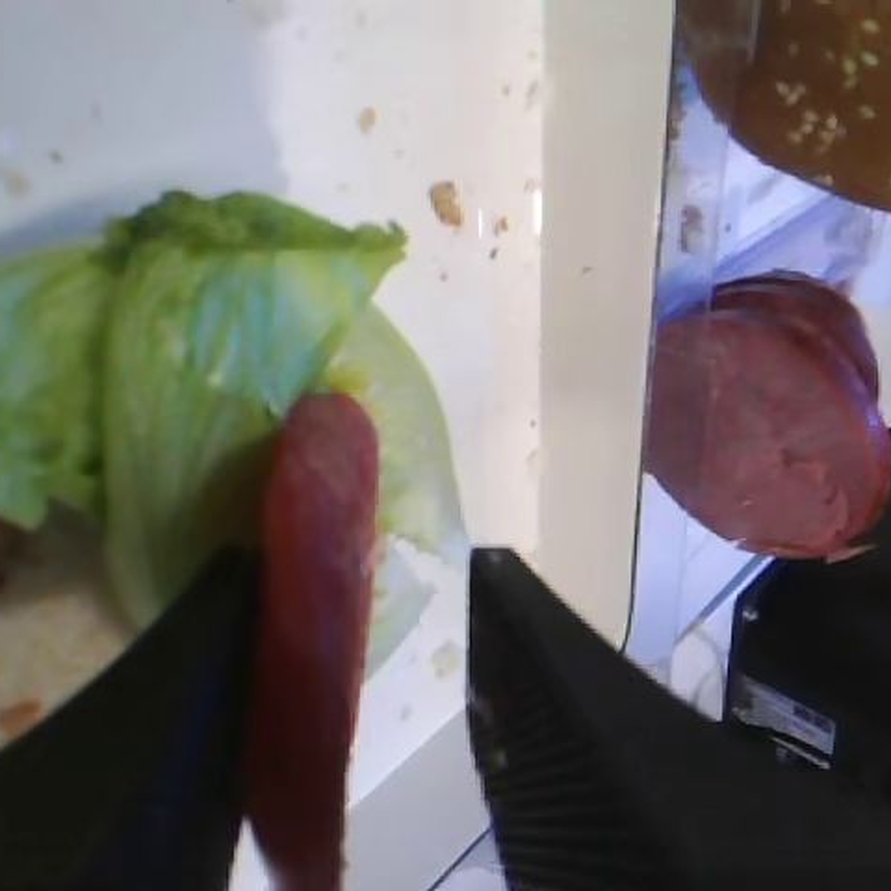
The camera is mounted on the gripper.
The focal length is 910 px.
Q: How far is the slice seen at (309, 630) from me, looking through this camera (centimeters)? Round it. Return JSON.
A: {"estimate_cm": 10}
